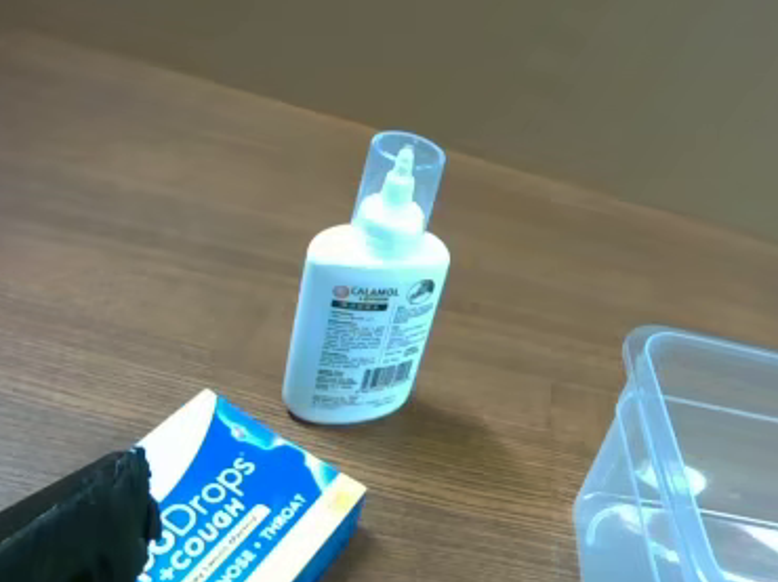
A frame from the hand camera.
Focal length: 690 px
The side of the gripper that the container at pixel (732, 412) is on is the right.
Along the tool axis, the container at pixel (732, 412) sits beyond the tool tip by 16.5 cm.
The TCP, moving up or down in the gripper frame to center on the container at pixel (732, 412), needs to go 12.5 cm down.
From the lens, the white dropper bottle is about 27.1 cm away.
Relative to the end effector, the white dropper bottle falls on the left.
